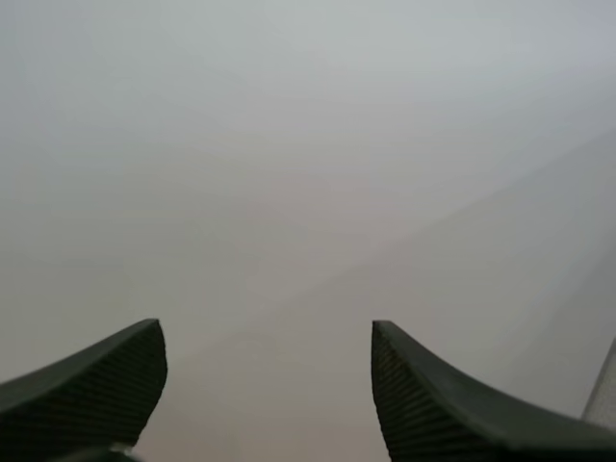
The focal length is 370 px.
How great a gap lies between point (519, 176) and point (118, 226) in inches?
17.07

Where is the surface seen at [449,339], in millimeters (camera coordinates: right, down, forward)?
(173, 130, 460)

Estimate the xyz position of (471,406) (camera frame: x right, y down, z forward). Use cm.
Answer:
(2.7, 2.9, 6.3)

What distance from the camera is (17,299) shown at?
43.5 centimetres

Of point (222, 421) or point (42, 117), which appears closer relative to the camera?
point (42, 117)

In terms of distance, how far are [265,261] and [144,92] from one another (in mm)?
209

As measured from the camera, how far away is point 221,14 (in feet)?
1.086

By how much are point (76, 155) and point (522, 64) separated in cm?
44.9

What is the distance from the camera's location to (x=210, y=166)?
38.3 centimetres

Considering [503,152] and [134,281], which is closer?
[503,152]

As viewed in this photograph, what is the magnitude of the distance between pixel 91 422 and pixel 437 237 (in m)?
0.387

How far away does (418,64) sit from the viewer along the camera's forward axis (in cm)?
35.0

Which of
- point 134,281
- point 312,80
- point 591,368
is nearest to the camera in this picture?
point 312,80

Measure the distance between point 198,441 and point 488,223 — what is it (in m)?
0.470

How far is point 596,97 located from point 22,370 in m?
0.724

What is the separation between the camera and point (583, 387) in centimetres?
49.0

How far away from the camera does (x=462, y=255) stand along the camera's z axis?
0.423 m

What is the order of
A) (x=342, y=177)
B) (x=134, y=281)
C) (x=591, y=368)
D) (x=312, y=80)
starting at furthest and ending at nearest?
(x=591, y=368) > (x=134, y=281) > (x=342, y=177) > (x=312, y=80)

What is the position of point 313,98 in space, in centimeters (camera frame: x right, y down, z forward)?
(0.3, -13.2, 36.0)

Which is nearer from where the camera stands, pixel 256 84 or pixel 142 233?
pixel 256 84

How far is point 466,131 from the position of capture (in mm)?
374

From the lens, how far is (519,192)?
399 mm

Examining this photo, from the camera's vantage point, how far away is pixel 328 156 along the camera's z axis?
0.381 meters
